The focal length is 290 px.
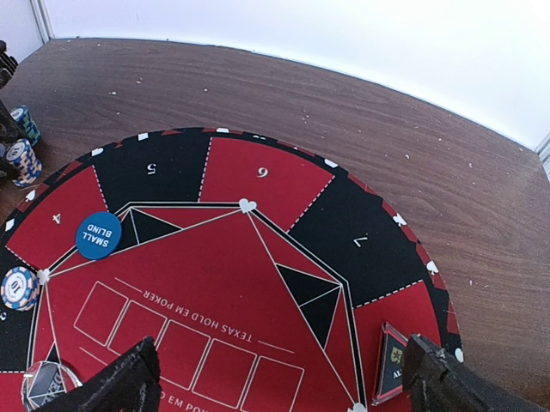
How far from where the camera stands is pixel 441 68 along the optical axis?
0.401 meters

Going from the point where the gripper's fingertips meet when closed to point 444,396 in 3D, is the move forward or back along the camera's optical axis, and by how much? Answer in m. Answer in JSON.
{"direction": "back", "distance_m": 0.028}

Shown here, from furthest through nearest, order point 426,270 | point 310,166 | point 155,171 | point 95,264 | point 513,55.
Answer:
1. point 513,55
2. point 310,166
3. point 155,171
4. point 426,270
5. point 95,264

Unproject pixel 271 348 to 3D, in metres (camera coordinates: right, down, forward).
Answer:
(-0.006, 0.109, 0.201)

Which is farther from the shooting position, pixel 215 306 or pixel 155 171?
pixel 155 171

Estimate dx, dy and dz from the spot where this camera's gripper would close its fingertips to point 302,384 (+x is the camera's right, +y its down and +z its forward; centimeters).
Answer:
(1.6, 8.0, 9.5)

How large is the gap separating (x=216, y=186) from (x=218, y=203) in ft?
0.067

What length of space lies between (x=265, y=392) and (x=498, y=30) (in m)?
0.562

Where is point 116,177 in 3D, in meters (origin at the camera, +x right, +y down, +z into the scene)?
(-0.169, -0.027, 0.270)

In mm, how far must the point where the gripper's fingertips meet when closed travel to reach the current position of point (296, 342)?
125

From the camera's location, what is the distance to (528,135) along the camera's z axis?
0.425m

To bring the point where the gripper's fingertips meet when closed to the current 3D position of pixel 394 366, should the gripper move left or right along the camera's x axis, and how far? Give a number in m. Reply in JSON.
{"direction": "right", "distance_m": 0.090}

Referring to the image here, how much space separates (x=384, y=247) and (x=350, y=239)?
35mm

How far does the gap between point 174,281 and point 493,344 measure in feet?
1.017

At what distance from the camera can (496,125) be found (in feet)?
1.435

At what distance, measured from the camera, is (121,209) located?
251 millimetres

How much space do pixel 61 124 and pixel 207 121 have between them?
8.38 inches

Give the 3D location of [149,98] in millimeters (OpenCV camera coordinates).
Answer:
(-175, -143, 351)

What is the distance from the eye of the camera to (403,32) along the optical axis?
378mm

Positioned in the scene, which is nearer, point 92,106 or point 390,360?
point 390,360

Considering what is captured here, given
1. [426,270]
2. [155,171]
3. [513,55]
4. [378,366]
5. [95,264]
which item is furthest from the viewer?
[513,55]

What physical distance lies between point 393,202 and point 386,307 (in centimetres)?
11.8

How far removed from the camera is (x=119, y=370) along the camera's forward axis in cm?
6.6

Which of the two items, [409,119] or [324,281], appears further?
[409,119]

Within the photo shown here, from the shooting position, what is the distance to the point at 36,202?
0.786 ft

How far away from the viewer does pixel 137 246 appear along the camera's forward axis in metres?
0.232

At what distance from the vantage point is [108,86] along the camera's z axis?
14.29 inches
